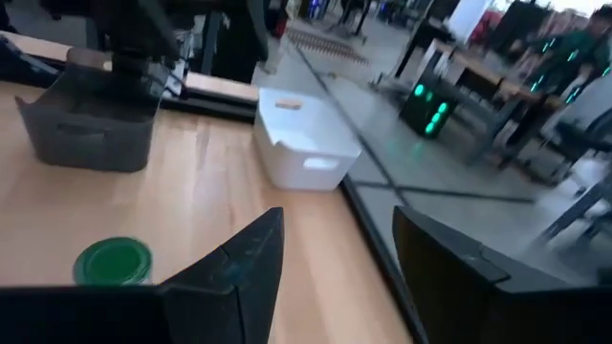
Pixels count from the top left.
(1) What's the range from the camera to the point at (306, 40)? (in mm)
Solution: 5124 mm.
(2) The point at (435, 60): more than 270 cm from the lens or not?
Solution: Yes.
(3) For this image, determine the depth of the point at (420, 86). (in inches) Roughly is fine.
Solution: 139 in.
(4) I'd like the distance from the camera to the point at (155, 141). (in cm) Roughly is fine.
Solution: 48 cm.
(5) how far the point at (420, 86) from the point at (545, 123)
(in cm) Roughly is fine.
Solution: 133 cm.
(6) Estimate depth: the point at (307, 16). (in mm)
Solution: 5680 mm.
